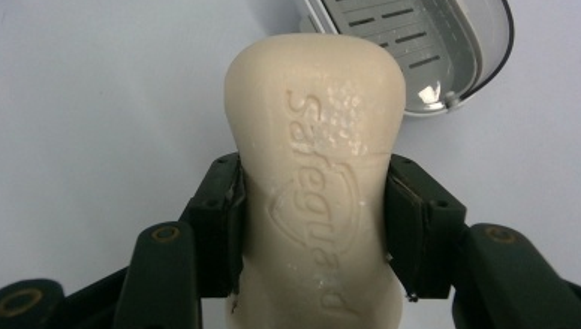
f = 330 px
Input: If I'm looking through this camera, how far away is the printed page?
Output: Not in the image.
Input: Give the pixel coordinates of a slotted tray.
Output: (446,32)
